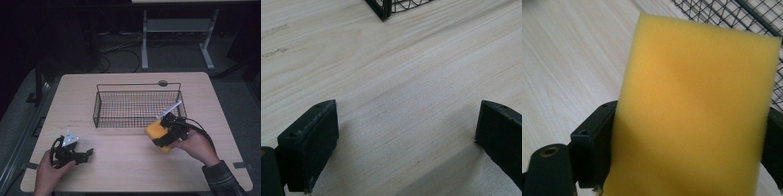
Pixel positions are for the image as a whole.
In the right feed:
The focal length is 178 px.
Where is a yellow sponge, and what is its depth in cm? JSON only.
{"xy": [693, 113], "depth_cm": 7.8}
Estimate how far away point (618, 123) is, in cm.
8.2
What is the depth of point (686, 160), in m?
0.078
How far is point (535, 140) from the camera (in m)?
0.198
